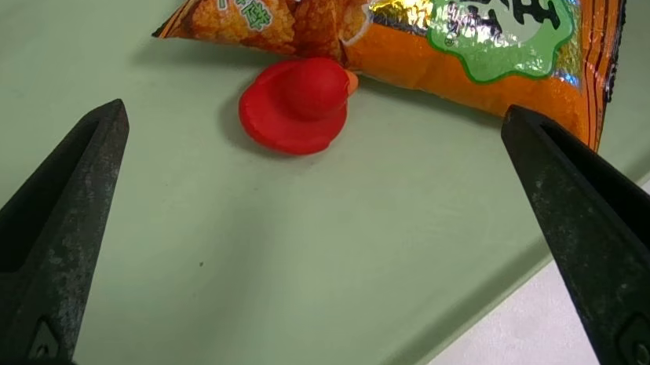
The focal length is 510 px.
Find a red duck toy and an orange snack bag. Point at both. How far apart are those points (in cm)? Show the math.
Red duck toy: at (296, 104), depth ≈ 21.7 cm
Orange snack bag: at (400, 4), depth ≈ 21.4 cm
Offset in the image plane ≈ 6.1 cm
Depth offset = 21.7 - 21.4 = 0.3 cm
Total distance = √(offset in the image plane² + depth offset²) = √(6.1² + 0.3²) = 6.1 cm
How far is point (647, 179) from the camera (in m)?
0.241
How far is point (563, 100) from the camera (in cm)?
22.3
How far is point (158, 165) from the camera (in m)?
0.239
